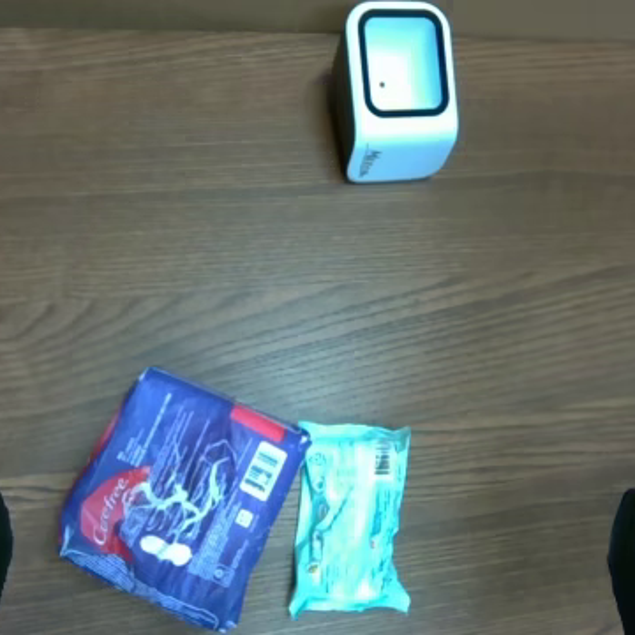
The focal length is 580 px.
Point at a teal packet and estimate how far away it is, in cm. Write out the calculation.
Location: (355, 470)
Edge pixels: (299, 519), (398, 520)
Apparent size = sqrt((398 - 299)^2 + (520 - 519)^2) = 99 px
Real size ≈ 6.8 cm
Distance from the camera = focal length * real size / apparent size = 580 * 6.8 / 99 = 39.8 cm
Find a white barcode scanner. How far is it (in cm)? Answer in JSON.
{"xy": [394, 64], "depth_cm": 44.9}
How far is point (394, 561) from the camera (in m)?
0.41
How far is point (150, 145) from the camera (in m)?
0.48
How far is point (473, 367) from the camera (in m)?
0.47
